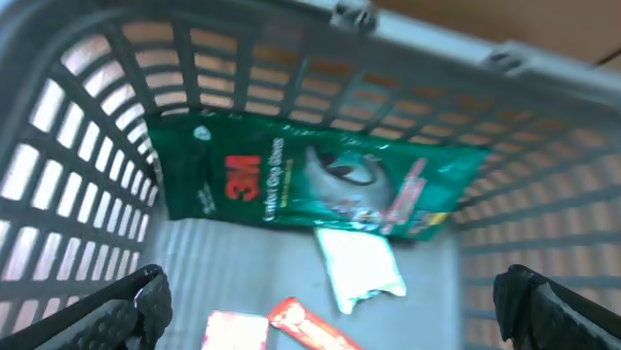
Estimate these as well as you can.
(1) Which one is closer to the fingertips here, the grey basket near (346, 31) or the red packet near (316, 330)?
[A] the red packet
[B] the grey basket
Solution: [B]
(2) How much do the fingers need to go left or right to get in line with the white scrap near (359, 264)?
[A] right 2.4 centimeters
[B] left 2.4 centimeters
Solution: [A]
(3) Depth reading at the white scrap near (359, 264)?
[A] 21.8 centimeters
[B] 36.9 centimeters
[C] 62.2 centimeters
[D] 104.8 centimeters
Solution: [B]
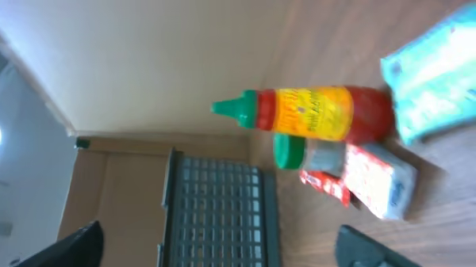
(4) How much do the fingers need to go left or right to get in line with the sauce bottle near (317, 111)?
[A] left 9.5 centimeters
[B] right 9.5 centimeters
Solution: [B]
(5) Depth reading at the sauce bottle near (317, 111)?
[A] 43.4 centimeters
[B] 25.1 centimeters
Solution: [B]
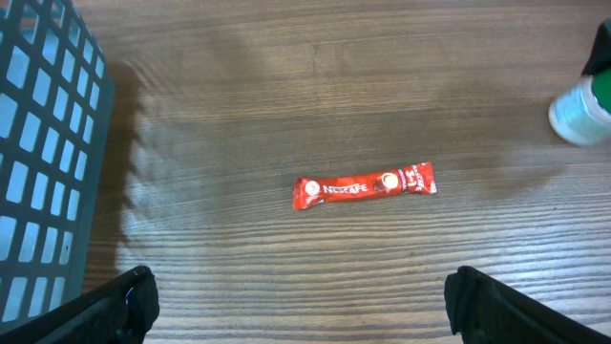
(6) How much do the fingers need to go left or right to get in line with the bottle near (579, 109)?
[A] right 29.2 centimeters
[B] left 29.2 centimeters
Solution: [A]
(7) Depth reading at the bottle near (579, 109)?
[A] 32.7 centimeters
[B] 48.9 centimeters
Solution: [A]
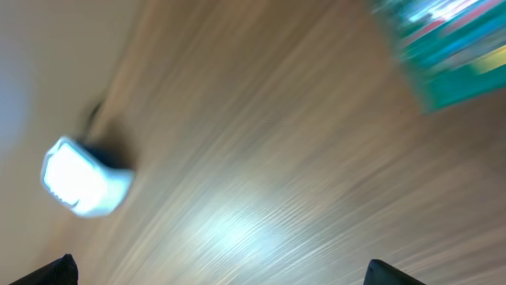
(8) How much do the fingers need to go left or right to get in line with the green printed packet near (456, 50)?
[A] right 16.7 centimeters
[B] left 16.7 centimeters
Solution: [A]
(9) Depth reading at the white rounded scanner box near (84, 179)?
[A] 89.0 centimeters
[B] 48.4 centimeters
[C] 163.8 centimeters
Solution: [B]
